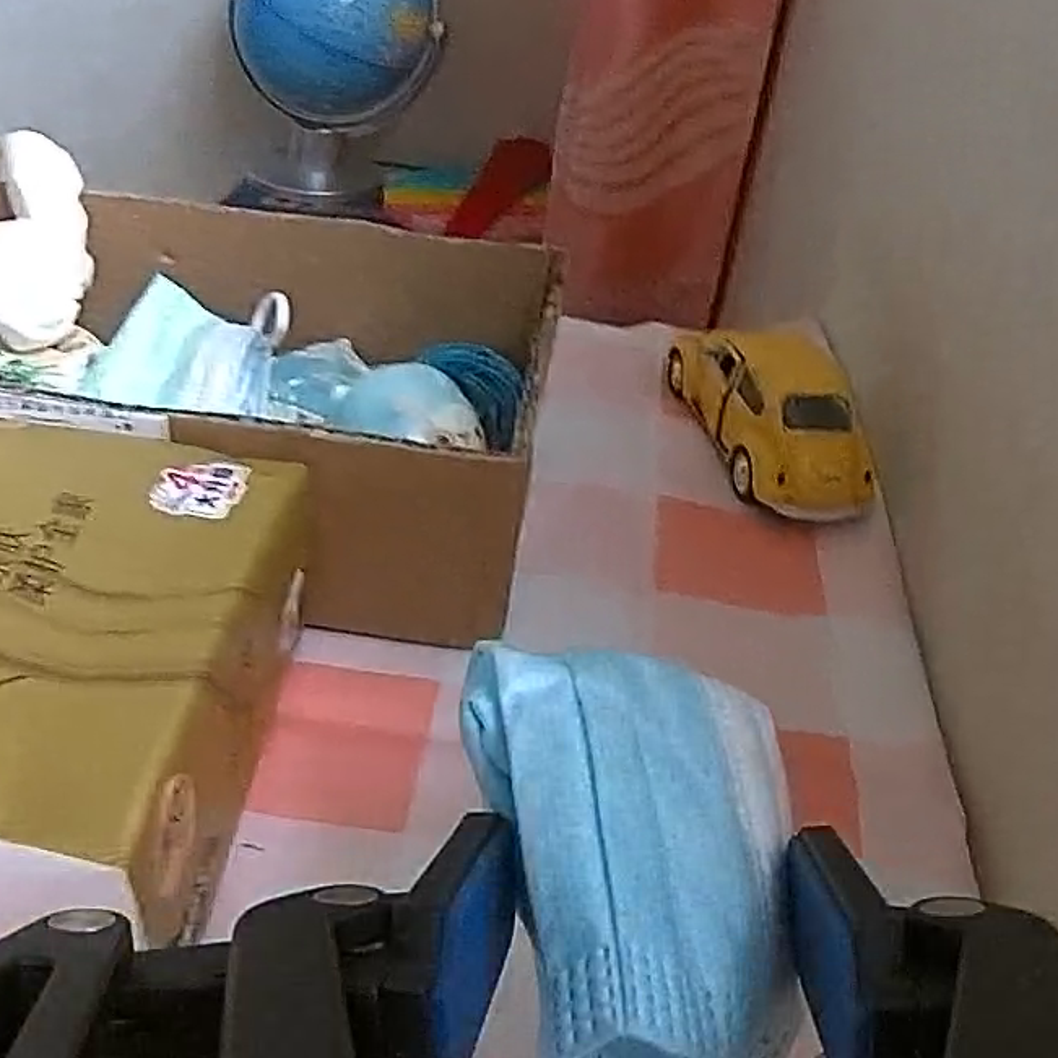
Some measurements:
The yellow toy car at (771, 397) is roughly 5 centimeters across.
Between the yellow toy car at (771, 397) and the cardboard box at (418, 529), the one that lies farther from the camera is the yellow toy car.
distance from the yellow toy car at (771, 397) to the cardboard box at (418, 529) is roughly 16 centimeters
